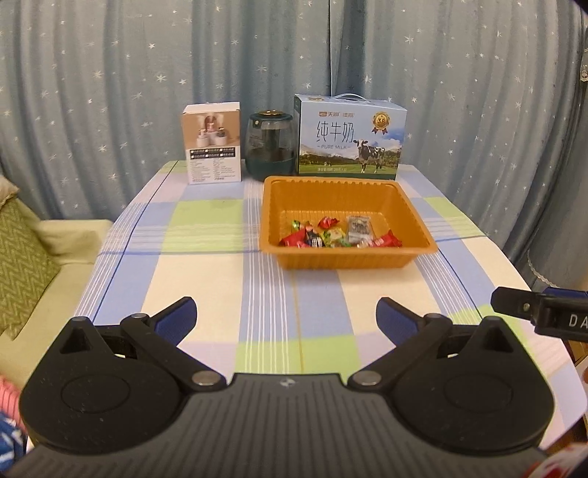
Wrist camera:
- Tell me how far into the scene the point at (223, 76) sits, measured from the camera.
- 69.7 centimeters.
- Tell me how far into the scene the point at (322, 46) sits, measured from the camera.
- 61.8 centimeters.
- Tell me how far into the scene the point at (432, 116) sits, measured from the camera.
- 79.7 centimeters.
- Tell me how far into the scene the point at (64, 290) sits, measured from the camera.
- 72.6 centimeters.
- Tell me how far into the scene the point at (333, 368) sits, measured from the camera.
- 29.2 centimeters.
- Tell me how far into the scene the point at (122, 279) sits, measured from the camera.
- 38.7 centimeters.
